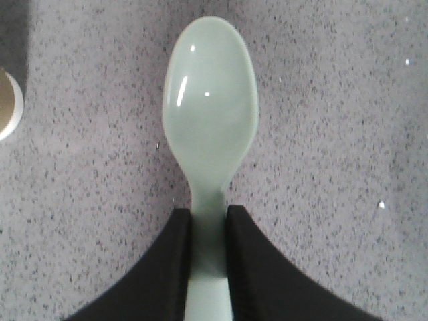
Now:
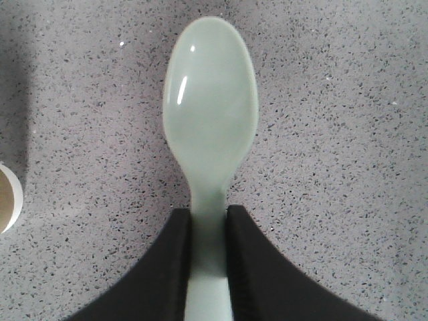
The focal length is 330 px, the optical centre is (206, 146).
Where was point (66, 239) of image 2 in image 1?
[67, 144]
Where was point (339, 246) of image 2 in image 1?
[336, 150]
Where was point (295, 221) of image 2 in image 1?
[293, 126]
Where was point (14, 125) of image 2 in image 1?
[15, 32]
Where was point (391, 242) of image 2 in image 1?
[388, 146]
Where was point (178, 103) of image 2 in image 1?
moved
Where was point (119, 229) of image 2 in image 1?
[119, 135]
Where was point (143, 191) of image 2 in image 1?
[142, 97]
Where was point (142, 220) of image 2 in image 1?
[141, 126]
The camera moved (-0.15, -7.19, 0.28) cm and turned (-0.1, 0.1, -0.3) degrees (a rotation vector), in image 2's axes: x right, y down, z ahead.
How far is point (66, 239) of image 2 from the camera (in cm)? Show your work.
Match in image 1: (67, 144)
Lens distortion: small
Without the rotation = (67, 144) rotated by (0.1, -0.1, 0.3) degrees = (66, 143)
Disparity in y = 143 - 239 = -96 px
Pixels from centre = 143 - 146 = -3 px
Depth = (focal length × move down - pixels from centre × move ahead) / disparity = (330 × (-7.19) - (-3) × 0.28) / (-96) = (-2372.7 - (-0.84)) / (-96) = -2371.86 / (-96) = 24.7 cm
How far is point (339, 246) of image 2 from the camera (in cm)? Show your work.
Match in image 1: (336, 150)
Lens distortion: small
Without the rotation = (336, 150) rotated by (0.1, -0.1, 0.3) degrees = (335, 150)
Disparity in y = 150 - 246 = -96 px
Pixels from centre = 150 - 146 = 4 px
Depth = (focal length × move down - pixels from centre × move ahead) / disparity = (330 × (-7.19) - 4 × 0.28) / (-96) = (-2372.7 - 1.12) / (-96) = -2373.82 / (-96) = 24.7 cm
